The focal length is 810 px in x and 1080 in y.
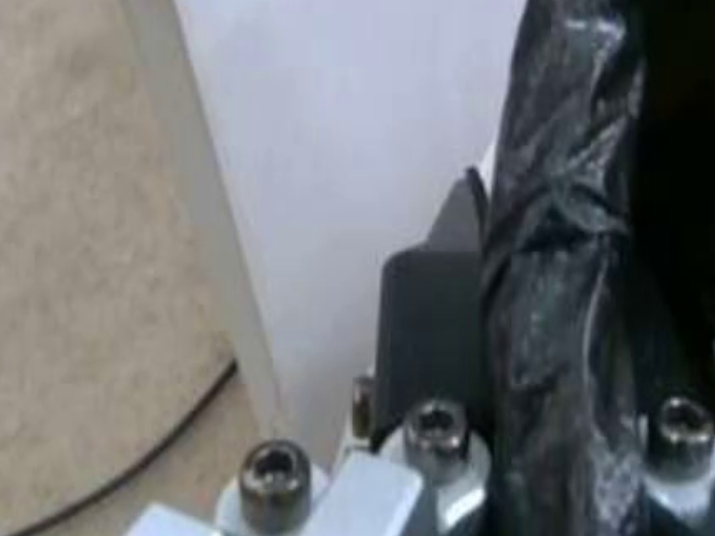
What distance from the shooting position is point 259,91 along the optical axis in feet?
0.794

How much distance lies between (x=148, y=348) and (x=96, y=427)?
0.183ft

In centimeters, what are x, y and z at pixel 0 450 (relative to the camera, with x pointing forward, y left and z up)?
(60.8, 25.1, -9.7)

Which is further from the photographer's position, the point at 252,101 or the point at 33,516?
the point at 33,516

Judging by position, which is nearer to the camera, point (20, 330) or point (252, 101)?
point (252, 101)

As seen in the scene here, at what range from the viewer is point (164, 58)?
225mm

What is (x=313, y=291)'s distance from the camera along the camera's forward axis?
311 mm

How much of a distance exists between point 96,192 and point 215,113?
1.649 ft

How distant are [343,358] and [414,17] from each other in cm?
11.7

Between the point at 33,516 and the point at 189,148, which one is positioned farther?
the point at 33,516

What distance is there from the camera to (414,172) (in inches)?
13.23

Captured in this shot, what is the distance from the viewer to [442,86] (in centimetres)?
32.7

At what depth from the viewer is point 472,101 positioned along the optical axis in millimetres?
352

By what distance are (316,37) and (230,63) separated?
3.5cm

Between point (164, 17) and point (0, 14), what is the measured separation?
68.5cm

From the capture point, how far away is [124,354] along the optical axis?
24.83 inches

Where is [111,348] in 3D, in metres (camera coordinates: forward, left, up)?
(0.635, 0.182, -0.045)

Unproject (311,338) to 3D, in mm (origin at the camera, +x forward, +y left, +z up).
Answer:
(323, 16, -20)

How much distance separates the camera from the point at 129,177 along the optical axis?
27.72 inches

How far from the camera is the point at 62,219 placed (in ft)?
2.271

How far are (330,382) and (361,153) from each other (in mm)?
86
